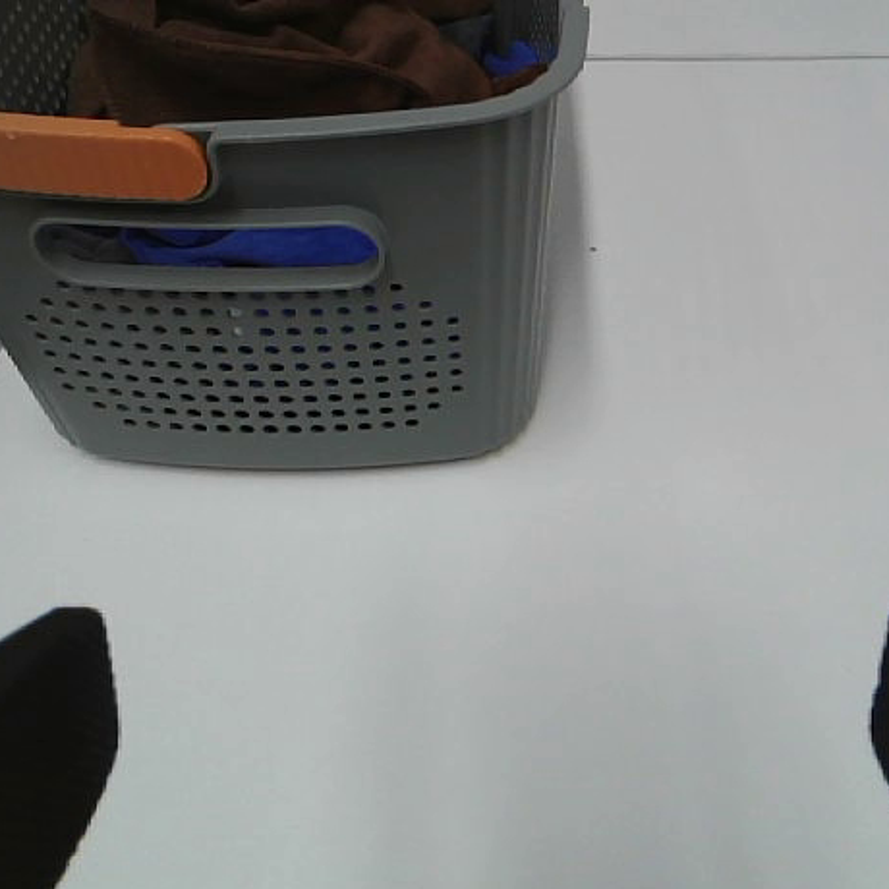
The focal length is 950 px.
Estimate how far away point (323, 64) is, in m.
0.451
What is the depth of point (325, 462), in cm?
44.0
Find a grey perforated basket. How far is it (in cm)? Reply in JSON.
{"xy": [399, 358], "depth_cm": 38.7}
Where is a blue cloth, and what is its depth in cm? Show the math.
Pixel: (321, 246)
Endpoints: (126, 246), (375, 246)
Span in the image = 375 − 126 = 249 px
Actual span ≈ 9.1 cm
Distance = focal length × actual span ÷ span in the image = 950 × 9.1 ÷ 249 = 34.7 cm
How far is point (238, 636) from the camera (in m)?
0.396
